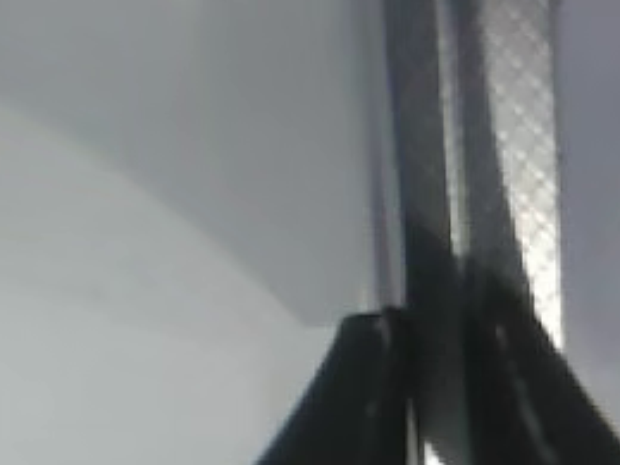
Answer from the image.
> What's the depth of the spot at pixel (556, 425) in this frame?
Close to 9.4 cm.
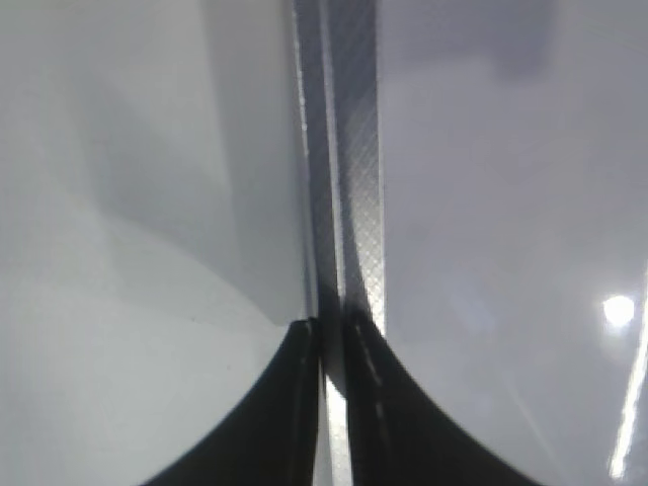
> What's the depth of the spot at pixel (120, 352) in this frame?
Close to 11.3 cm.
